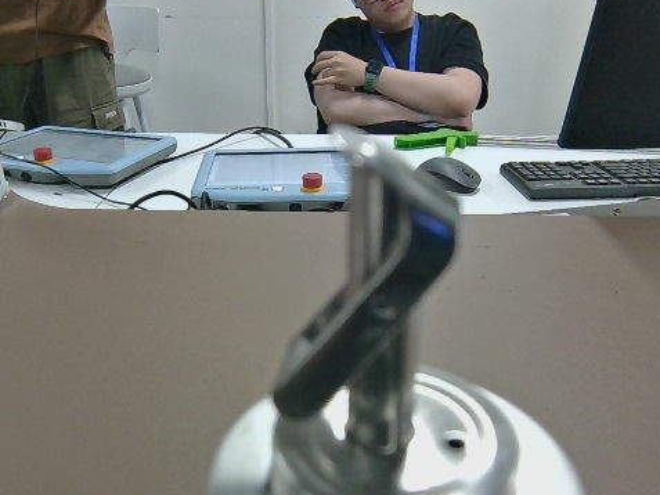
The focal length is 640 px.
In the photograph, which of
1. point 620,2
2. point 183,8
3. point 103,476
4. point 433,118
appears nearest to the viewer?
point 103,476

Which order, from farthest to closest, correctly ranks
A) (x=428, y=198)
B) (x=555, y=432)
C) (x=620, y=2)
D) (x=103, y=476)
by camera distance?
1. (x=620, y=2)
2. (x=555, y=432)
3. (x=103, y=476)
4. (x=428, y=198)

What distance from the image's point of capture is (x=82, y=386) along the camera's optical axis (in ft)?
1.237

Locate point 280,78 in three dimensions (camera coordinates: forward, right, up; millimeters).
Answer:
(2466, -191, 648)

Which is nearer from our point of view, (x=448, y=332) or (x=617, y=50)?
(x=448, y=332)

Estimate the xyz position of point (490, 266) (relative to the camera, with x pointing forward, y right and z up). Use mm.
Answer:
(534, 133, -16)

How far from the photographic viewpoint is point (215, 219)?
61.9cm

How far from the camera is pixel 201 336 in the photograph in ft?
1.408

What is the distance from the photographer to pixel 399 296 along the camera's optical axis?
15.3 centimetres

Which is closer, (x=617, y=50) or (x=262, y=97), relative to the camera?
(x=617, y=50)

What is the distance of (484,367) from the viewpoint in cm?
40.4

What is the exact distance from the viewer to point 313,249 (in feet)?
1.836

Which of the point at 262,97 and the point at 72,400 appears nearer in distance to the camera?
the point at 72,400

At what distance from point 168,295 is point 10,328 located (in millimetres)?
110

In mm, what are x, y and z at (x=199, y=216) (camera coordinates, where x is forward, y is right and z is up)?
(626, -128, 31)

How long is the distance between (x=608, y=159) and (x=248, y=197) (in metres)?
0.646

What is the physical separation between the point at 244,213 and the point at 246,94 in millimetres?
1952

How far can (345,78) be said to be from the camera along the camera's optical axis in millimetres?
1525

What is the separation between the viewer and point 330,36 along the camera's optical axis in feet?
5.614

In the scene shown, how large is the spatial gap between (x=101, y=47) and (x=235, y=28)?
89.6cm

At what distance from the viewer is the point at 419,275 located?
15.1 cm

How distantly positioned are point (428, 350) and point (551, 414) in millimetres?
87

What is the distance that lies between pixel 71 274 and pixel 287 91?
207.8 centimetres
